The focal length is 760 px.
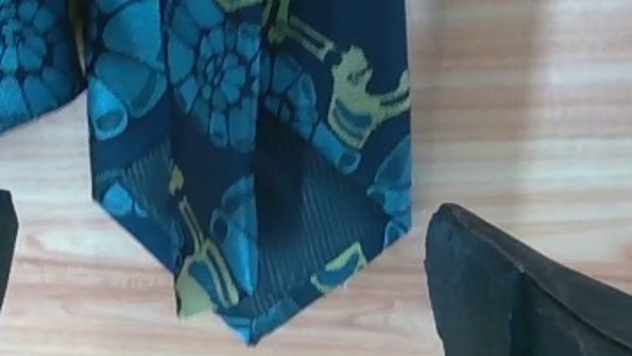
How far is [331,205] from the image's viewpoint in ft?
0.60

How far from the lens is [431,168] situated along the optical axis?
184mm

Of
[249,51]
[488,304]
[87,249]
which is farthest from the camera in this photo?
[87,249]

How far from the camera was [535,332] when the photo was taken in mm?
95

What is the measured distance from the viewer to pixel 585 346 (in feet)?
0.27

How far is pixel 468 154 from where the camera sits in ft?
0.59

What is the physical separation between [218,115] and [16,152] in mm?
68

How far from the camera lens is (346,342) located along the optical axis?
8.12 inches

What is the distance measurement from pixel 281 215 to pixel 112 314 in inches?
2.34

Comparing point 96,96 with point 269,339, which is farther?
point 269,339

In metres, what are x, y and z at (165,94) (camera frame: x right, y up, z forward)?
(-0.036, 0.020, 0.176)

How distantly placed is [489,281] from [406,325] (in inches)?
3.70

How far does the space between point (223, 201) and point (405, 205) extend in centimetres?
4.4

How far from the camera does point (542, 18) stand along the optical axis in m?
0.17

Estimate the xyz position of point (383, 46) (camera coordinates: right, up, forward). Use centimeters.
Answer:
(1.4, 2.8, 16.1)

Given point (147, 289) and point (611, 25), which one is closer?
point (611, 25)

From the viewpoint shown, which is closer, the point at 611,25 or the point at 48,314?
the point at 611,25

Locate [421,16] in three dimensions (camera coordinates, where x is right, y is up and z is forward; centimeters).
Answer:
(2.3, 3.6, 16.9)

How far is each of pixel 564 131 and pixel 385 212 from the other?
44 mm

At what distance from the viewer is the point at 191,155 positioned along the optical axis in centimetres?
16.7

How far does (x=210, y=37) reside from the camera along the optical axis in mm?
152

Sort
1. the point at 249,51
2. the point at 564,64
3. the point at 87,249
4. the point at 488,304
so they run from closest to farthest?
the point at 488,304 → the point at 249,51 → the point at 564,64 → the point at 87,249

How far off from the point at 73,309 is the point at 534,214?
12.5cm
